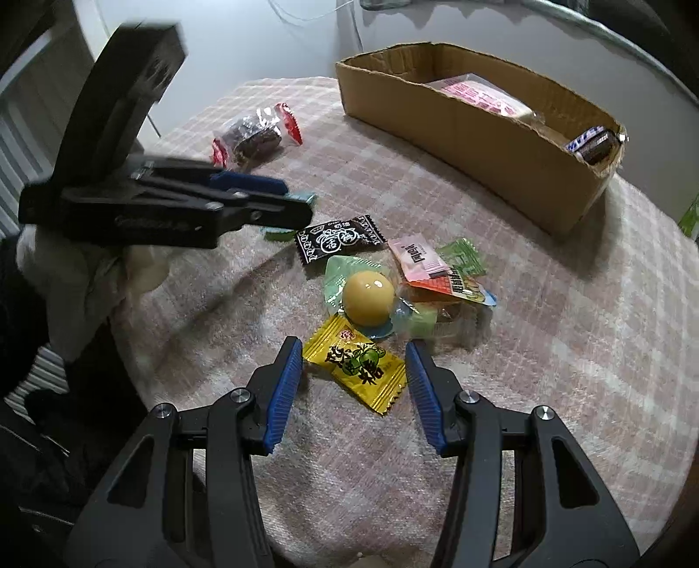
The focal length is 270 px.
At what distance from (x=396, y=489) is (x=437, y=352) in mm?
69

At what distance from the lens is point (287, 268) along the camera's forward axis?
0.16 metres

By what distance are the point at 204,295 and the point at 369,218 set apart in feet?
0.40

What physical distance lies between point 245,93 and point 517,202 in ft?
1.54

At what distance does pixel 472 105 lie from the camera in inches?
5.07

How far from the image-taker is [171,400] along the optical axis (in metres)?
0.12

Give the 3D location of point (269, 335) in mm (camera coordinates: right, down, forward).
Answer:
(-44, 32, 139)

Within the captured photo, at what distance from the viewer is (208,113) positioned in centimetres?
36.5

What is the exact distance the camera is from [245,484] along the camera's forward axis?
42 millimetres

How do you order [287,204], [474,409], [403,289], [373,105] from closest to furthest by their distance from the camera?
[474,409] < [403,289] < [287,204] < [373,105]

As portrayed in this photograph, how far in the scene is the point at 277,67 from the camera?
48.6cm

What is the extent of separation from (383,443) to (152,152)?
501mm

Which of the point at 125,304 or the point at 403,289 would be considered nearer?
the point at 403,289

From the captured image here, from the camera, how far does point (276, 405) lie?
0.07 meters

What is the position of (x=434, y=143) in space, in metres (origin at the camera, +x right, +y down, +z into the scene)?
(0.066, -0.104, 0.186)

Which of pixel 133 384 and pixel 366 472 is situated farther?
pixel 133 384

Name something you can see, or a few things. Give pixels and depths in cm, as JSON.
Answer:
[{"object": "black packet", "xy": [339, 238], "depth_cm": 15.4}, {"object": "round table", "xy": [568, 328], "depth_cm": 11.4}, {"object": "pink packet", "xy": [415, 258], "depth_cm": 13.6}, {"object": "yellow candy packet", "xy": [356, 369], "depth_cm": 11.6}, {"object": "green wrapper", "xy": [335, 278], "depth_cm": 15.0}]

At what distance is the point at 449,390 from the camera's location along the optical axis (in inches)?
3.10
